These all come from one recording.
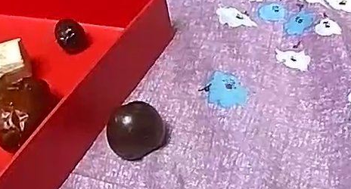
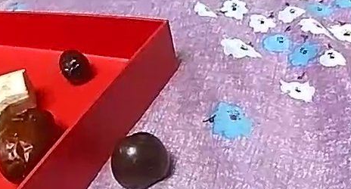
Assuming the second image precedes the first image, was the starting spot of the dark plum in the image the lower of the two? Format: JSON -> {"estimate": "yes"}
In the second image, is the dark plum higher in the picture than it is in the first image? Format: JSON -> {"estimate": "no"}
